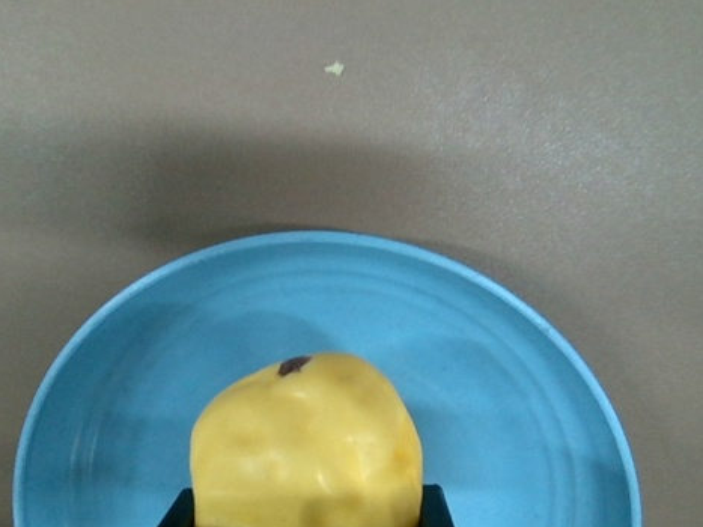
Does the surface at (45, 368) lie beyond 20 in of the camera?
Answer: Nope.
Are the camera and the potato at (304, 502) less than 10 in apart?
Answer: Yep.
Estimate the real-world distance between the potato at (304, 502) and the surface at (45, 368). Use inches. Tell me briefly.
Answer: approx 4.8 in
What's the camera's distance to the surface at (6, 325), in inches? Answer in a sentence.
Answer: Its depth is about 7.7 in.
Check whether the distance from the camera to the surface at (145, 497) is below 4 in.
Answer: Nope.
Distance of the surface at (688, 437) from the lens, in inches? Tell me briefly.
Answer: 7.4 in, roughly.
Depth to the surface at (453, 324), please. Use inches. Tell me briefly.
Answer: Somewhere near 6.9 in.
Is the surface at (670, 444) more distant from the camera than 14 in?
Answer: Nope.
